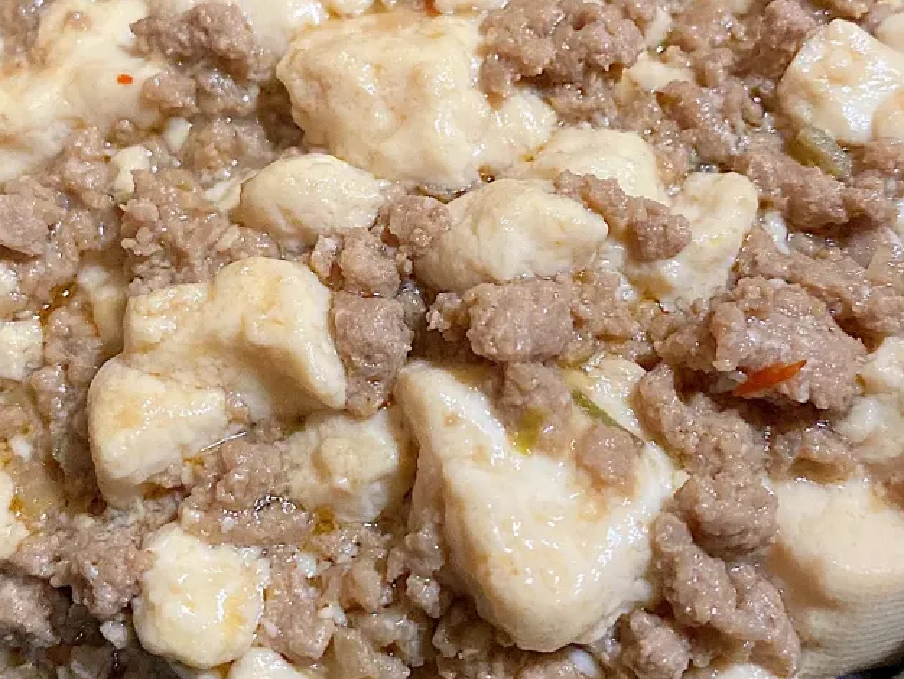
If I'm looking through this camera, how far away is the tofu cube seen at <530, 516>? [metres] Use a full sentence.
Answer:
Seen from the camera, the tofu cube seen at <530, 516> lies at a depth of 0.190m.
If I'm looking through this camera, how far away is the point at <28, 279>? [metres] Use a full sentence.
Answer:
Seen from the camera, the point at <28, 279> lies at a depth of 0.218m.
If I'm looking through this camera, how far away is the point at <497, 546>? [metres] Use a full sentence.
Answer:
Seen from the camera, the point at <497, 546> lies at a depth of 0.187m.
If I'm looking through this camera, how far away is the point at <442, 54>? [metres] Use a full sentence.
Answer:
Seen from the camera, the point at <442, 54> lies at a depth of 0.213m.
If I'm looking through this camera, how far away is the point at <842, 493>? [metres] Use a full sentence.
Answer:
Seen from the camera, the point at <842, 493> lies at a depth of 0.199m.
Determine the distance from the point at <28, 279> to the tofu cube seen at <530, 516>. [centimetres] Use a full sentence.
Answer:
The actual distance between the point at <28, 279> and the tofu cube seen at <530, 516> is close to 6.5cm.
